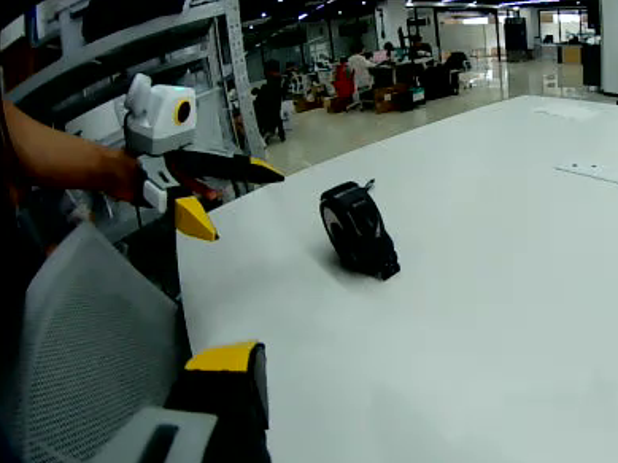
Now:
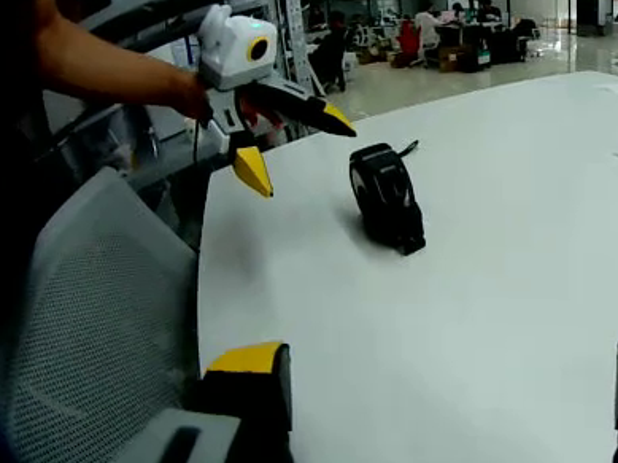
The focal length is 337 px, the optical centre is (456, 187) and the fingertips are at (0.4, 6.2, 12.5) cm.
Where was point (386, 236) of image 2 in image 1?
[364, 265]
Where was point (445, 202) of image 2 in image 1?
[410, 231]
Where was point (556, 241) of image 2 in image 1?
[518, 250]
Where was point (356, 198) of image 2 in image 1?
[329, 234]
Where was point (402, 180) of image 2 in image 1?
[373, 212]
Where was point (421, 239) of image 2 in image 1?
[396, 265]
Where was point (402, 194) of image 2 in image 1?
[374, 226]
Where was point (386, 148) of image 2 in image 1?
[354, 186]
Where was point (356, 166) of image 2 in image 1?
[328, 204]
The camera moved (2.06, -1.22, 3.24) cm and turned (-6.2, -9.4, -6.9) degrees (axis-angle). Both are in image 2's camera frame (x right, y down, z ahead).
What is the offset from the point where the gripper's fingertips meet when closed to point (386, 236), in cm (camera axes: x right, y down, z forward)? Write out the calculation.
Same point in image 1: (364, 265)
Lens distortion: too large to triangulate
Estimated depth ≈ 31.9 cm
Right of the camera ≈ -6.8 cm
Down from the camera ≈ 4.8 cm
From the fingertips = (right, down, depth) - fingertips = (-6.8, 4.8, 31.9) - (0.4, 6.2, 12.5) = (-7.2, -1.4, 19.4) cm
Between the fingers? no
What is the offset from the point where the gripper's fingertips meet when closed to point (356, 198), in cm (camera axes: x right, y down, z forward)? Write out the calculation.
Same point in image 1: (329, 234)
Lens distortion: too large to triangulate
Estimated depth ≈ 35.0 cm
Right of the camera ≈ -10.7 cm
Down from the camera ≈ 1.2 cm
From the fingertips = (right, down, depth) - fingertips = (-10.7, 1.2, 35.0) - (0.4, 6.2, 12.5) = (-11.1, -5.0, 22.5) cm
Between the fingers? no
